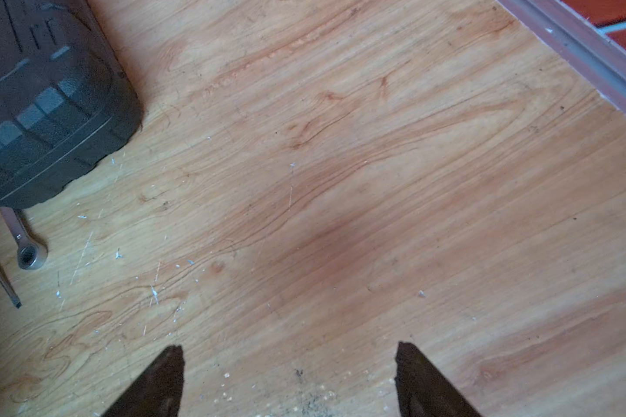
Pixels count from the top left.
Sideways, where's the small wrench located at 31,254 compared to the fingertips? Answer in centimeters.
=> Maybe 20.2 centimeters left.
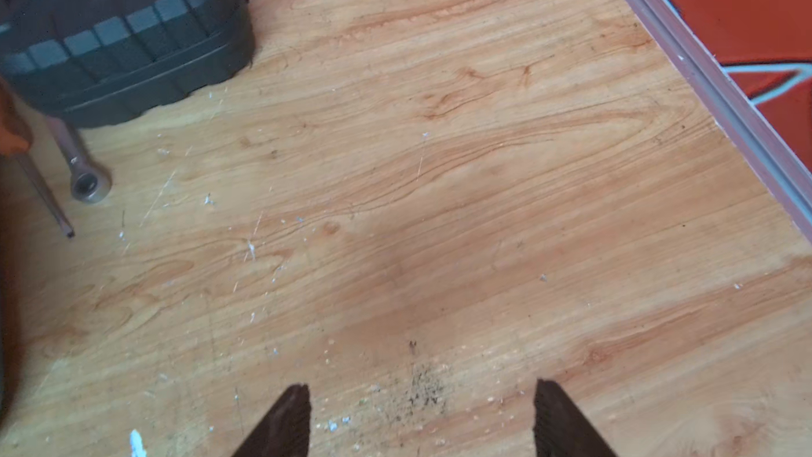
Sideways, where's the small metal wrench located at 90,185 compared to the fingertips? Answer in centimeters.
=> Maybe 21.0 centimeters left.
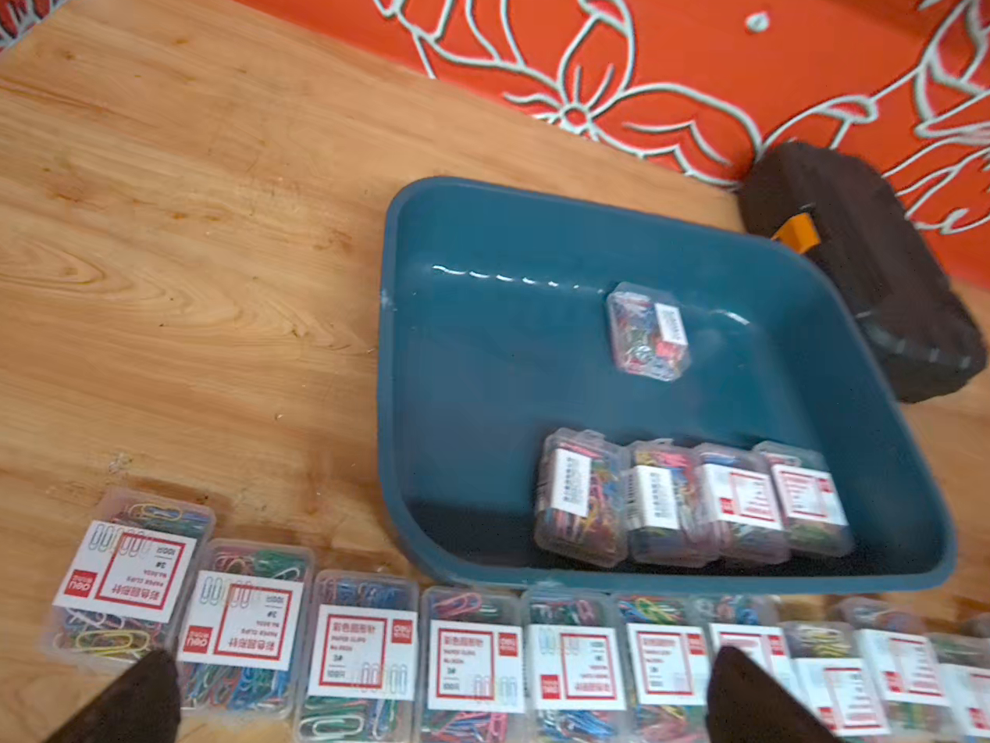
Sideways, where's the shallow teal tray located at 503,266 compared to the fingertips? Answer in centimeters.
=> Maybe 4.8 centimeters right.
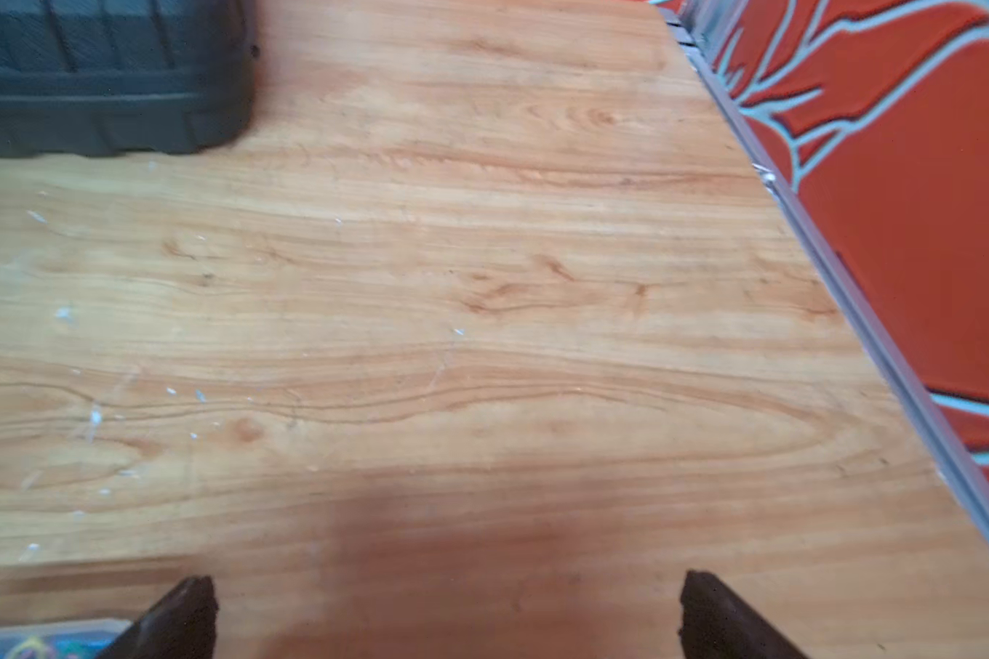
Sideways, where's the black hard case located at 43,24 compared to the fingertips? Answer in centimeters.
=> Maybe 14.0 centimeters left.
